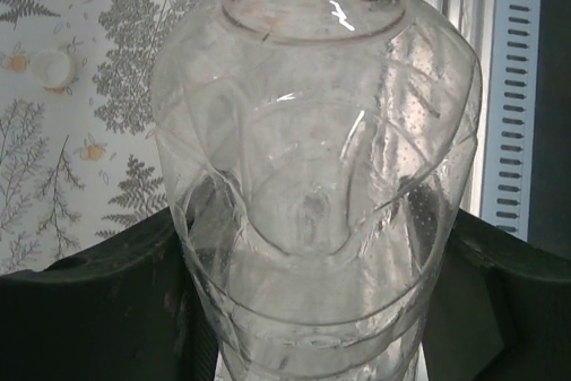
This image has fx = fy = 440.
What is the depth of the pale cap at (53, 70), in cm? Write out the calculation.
True span ~ 3.3 cm
Opposite edges: (53, 49), (53, 89)
Span in the image = 89 - 49 = 40 px
Distance from the camera = focal length * true span / span in the image = 440 * 3.3 / 40 = 36.3 cm
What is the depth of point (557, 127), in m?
0.370
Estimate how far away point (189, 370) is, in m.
0.093
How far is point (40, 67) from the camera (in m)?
0.350
